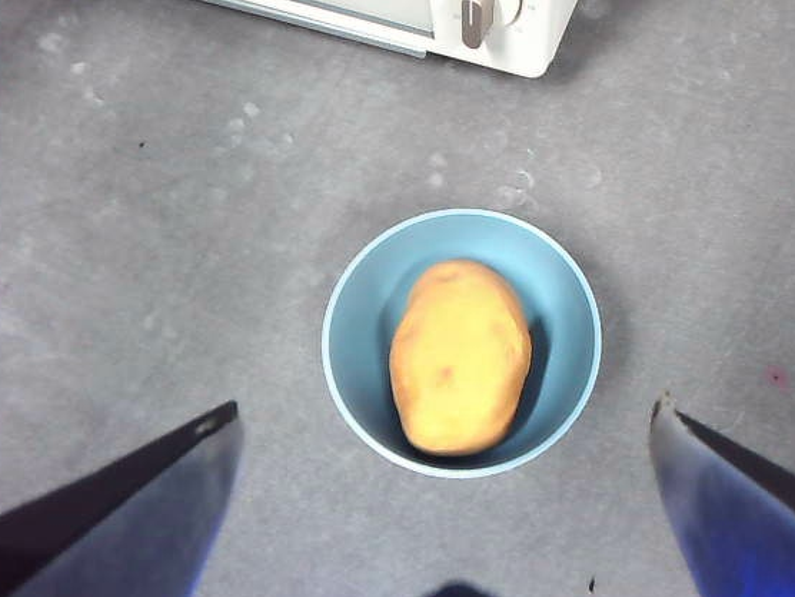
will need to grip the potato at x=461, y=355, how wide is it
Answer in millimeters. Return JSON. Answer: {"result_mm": 61}
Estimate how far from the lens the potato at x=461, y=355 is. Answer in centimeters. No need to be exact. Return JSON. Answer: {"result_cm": 27}
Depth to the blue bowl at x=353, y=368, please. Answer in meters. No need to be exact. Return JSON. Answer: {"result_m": 0.30}
